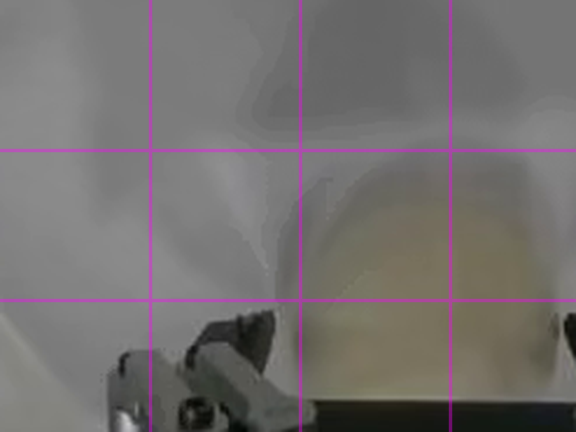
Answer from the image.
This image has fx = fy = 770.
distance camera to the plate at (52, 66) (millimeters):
233
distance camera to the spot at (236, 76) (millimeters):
237
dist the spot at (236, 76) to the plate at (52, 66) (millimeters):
54
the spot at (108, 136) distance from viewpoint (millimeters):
239
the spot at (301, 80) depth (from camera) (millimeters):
238
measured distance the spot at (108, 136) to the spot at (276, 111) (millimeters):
51
